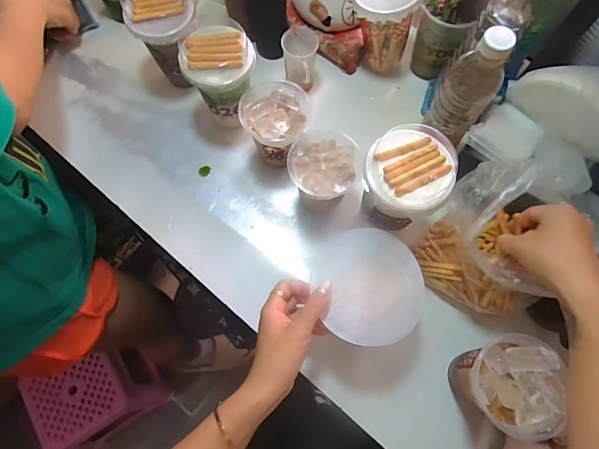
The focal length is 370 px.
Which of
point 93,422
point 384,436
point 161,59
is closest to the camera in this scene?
point 384,436

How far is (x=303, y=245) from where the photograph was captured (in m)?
0.527

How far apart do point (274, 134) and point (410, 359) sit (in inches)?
13.19

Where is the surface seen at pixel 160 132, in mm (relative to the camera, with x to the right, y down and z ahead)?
(-213, -140, 574)

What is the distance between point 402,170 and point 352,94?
264 millimetres

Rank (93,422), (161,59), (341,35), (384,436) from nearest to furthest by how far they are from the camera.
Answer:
(384,436)
(161,59)
(341,35)
(93,422)

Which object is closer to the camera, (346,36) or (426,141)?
(426,141)

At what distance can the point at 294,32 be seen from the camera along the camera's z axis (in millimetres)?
539

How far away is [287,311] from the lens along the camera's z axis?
1.299 feet

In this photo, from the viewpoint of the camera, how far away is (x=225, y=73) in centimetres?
46.0

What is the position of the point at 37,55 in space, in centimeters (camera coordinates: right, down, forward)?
(-32.2, -20.7, 46.5)

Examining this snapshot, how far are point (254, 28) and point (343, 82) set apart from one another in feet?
0.517

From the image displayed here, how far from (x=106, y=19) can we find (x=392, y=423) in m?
0.754

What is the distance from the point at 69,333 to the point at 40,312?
74mm

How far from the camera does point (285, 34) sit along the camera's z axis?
52.9 centimetres

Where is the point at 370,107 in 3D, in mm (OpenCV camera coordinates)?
(112, -183, 584)

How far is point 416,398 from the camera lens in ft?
1.512

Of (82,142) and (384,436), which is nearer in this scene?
(384,436)

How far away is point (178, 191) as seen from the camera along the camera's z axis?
1.766ft

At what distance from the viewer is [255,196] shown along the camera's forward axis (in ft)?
1.771

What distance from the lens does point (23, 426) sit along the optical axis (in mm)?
1160

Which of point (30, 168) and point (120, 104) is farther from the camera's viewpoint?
point (120, 104)

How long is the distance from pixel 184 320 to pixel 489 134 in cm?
106.0
